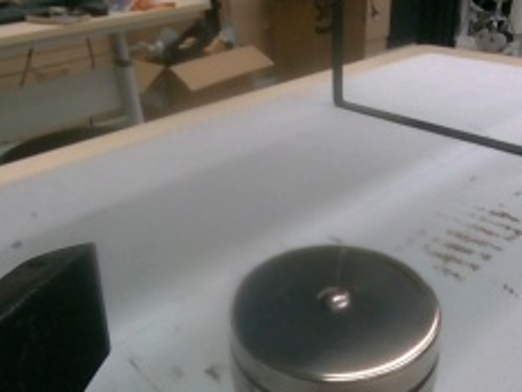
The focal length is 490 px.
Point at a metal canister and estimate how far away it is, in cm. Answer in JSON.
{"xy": [332, 381], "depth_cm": 8.0}
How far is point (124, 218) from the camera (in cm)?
28.4
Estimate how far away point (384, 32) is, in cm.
322.3
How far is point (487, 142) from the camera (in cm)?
35.1
